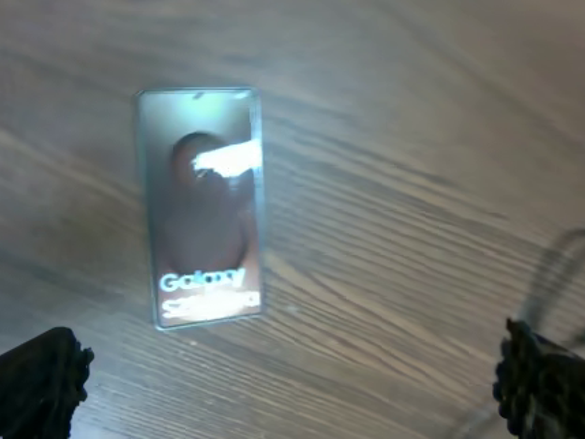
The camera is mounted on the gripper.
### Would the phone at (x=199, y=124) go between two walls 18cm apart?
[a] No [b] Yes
b

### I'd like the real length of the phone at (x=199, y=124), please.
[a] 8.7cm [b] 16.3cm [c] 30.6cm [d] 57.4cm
b

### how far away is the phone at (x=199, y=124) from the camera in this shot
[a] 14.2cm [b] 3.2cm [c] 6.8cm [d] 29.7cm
d

